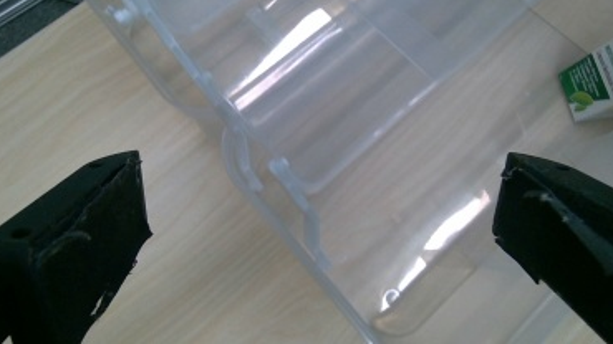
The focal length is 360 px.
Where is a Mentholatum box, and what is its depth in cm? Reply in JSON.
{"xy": [600, 81], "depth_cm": 27.7}
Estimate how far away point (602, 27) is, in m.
0.333
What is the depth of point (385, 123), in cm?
31.0
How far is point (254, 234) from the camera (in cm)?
28.5
